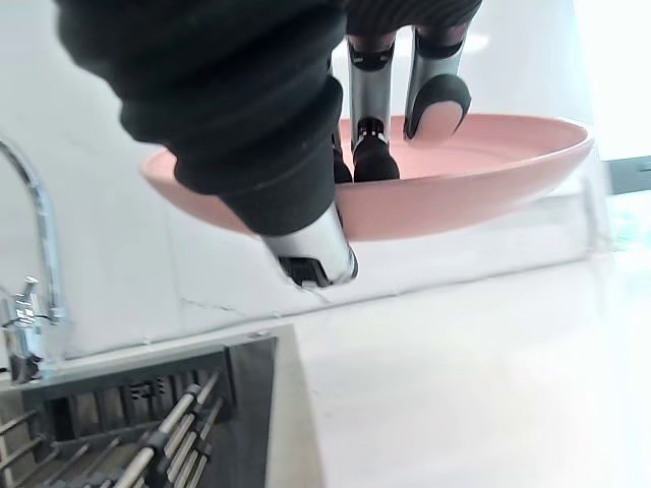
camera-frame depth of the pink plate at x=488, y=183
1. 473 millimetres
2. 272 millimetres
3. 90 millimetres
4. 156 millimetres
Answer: 3. 90 millimetres
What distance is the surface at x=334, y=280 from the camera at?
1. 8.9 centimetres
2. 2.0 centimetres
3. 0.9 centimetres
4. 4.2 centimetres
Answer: 1. 8.9 centimetres
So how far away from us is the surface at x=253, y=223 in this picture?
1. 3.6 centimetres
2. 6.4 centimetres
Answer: 2. 6.4 centimetres
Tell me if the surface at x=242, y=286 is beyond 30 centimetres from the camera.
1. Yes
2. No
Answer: 1. Yes
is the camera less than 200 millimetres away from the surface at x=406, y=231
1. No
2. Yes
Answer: 2. Yes
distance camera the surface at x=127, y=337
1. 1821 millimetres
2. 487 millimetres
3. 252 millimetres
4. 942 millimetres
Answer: 2. 487 millimetres
